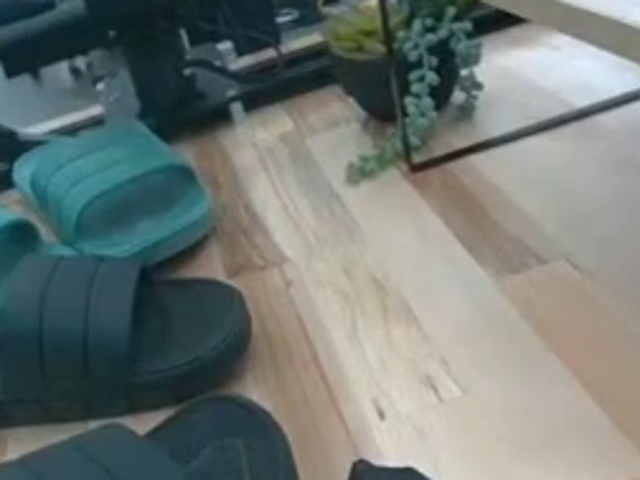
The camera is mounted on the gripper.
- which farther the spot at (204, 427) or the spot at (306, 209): spot at (306, 209)
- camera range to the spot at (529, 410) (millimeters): 351
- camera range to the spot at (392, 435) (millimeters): 353
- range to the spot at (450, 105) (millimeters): 647
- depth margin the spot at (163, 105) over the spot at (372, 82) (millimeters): 103
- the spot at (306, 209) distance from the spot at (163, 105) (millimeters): 243
